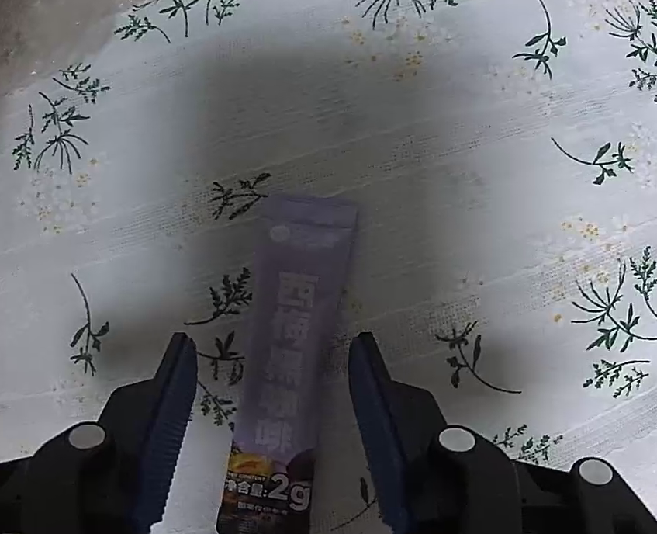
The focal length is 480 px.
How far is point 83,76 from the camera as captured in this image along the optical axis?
14.5 centimetres

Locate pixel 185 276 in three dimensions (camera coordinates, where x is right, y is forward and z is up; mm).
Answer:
(-42, 138, -3)

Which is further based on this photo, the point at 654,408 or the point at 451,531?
the point at 654,408

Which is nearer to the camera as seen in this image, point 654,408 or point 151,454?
point 151,454

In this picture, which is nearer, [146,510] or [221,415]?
[146,510]

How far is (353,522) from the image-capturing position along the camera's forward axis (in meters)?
0.130

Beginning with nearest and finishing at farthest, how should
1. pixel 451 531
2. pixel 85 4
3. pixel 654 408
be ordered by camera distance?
1. pixel 451 531
2. pixel 654 408
3. pixel 85 4

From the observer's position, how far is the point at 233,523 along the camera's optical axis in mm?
127

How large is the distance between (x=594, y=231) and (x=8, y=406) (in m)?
0.206

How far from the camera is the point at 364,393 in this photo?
10.5cm

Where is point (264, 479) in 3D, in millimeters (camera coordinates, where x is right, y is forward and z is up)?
(-17, 128, -62)

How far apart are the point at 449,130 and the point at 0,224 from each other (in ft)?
0.517

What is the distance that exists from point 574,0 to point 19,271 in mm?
222

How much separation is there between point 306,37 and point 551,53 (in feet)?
0.272

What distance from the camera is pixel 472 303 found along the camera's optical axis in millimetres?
133

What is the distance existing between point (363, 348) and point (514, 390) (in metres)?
0.054

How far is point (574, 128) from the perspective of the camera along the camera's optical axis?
0.443ft

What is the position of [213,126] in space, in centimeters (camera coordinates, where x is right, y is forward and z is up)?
(-3.5, 14.1, 4.3)

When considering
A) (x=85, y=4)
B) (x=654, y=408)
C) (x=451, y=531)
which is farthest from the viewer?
(x=85, y=4)

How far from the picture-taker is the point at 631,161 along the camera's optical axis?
13.3 cm

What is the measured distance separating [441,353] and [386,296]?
0.023 meters

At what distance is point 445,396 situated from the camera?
0.433ft

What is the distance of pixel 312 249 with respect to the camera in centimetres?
13.5
